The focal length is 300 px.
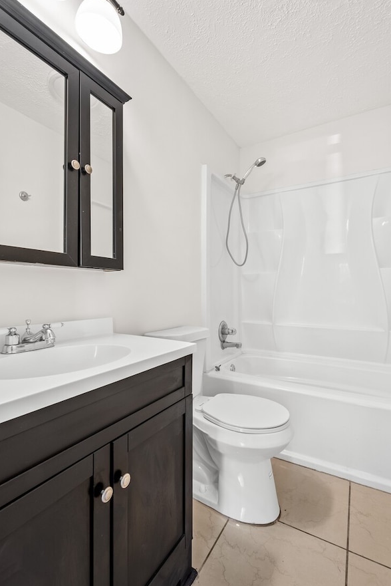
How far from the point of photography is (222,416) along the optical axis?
4.73ft

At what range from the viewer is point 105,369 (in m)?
0.71

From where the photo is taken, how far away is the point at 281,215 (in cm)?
264

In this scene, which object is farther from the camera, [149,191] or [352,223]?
[352,223]

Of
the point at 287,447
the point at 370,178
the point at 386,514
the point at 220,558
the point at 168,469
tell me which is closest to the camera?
the point at 168,469

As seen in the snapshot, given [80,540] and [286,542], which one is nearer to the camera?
[80,540]

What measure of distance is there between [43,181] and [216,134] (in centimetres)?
172

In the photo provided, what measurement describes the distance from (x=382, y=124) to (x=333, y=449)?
2.29 metres

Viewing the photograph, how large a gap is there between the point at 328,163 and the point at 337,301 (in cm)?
112

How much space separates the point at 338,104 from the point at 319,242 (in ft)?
3.29

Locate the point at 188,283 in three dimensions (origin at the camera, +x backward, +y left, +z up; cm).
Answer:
(-197, 5, 6)

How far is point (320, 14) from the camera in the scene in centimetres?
146

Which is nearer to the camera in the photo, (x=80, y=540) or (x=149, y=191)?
(x=80, y=540)

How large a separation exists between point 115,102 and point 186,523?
1.65 metres

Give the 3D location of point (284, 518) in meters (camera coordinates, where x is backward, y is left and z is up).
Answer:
(-1.42, -0.42, -1.05)

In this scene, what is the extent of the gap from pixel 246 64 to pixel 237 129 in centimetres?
71

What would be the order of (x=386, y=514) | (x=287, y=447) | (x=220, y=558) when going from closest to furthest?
(x=220, y=558) < (x=386, y=514) < (x=287, y=447)

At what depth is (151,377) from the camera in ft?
2.87

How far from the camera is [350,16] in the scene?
148 centimetres

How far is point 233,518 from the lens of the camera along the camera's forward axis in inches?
55.6

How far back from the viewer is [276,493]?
1.52 metres

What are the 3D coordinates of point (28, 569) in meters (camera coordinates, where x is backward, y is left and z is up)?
(-0.56, 0.31, -0.52)

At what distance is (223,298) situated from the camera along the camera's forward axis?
98.2 inches
